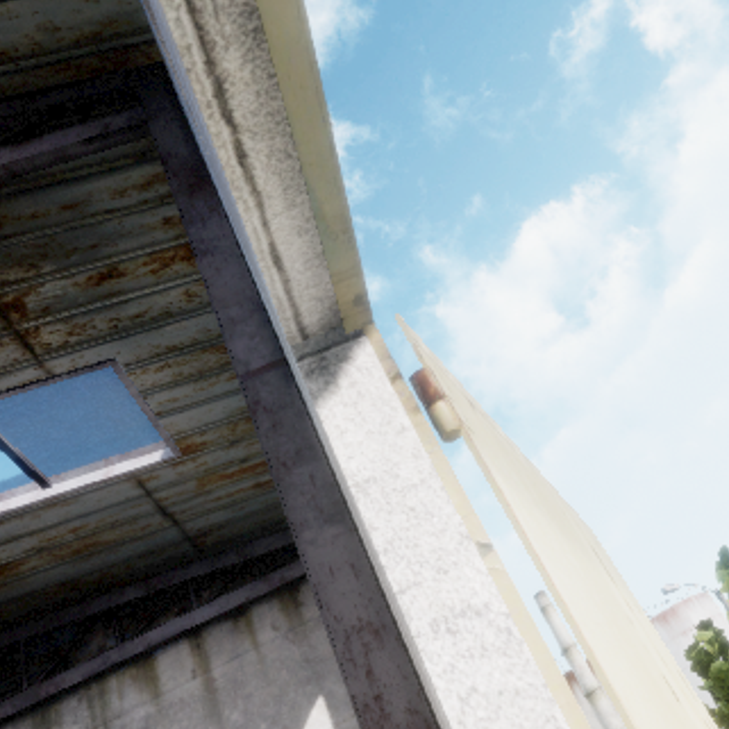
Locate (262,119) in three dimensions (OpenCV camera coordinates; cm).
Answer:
(-20, -51, 148)

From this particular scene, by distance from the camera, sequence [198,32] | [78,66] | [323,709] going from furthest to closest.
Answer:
[323,709]
[78,66]
[198,32]

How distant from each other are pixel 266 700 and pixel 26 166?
26.3ft

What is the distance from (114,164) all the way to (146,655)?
7665 millimetres

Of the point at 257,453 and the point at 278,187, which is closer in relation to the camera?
the point at 278,187

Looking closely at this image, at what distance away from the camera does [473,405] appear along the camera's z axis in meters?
2.39

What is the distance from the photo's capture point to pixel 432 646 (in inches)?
60.5

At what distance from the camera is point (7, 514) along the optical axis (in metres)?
9.32

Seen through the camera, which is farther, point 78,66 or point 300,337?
point 78,66

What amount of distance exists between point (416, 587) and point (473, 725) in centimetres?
29

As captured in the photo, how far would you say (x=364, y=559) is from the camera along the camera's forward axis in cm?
302

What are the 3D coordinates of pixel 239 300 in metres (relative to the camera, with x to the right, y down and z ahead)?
(-0.63, -0.36, 3.93)

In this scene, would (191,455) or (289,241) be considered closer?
(289,241)

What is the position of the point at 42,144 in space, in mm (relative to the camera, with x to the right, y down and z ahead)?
(-2087, -1483, 4994)

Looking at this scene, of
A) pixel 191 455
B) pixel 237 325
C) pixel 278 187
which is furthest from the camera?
pixel 191 455

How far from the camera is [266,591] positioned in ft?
36.4

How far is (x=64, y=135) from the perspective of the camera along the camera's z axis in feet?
16.5

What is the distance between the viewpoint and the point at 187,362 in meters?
8.05

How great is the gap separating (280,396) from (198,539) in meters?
8.13

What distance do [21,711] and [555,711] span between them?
11.3 meters

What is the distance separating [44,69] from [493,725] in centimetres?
533

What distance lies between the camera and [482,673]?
1490 millimetres

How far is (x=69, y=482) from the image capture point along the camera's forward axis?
925 centimetres
